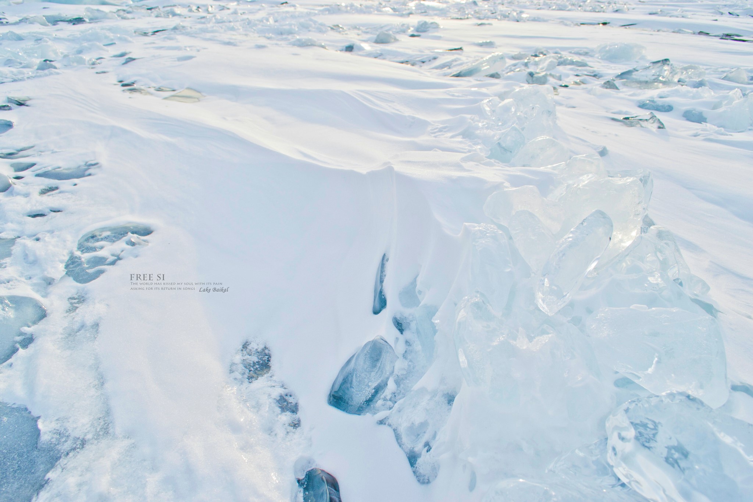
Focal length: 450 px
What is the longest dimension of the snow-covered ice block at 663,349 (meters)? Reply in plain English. From one end to the other, the snow-covered ice block at 663,349 is roughly 0.41m.
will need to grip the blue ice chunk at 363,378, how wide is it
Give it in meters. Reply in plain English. The real-world width of the blue ice chunk at 363,378 is close to 0.16m.
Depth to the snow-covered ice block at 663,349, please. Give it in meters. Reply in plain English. The range from the camera to the snow-covered ice block at 663,349 is 1.24m.
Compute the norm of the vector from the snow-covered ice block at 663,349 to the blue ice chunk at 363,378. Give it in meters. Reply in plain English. Straight-line distance, the snow-covered ice block at 663,349 to the blue ice chunk at 363,378: 0.90m.
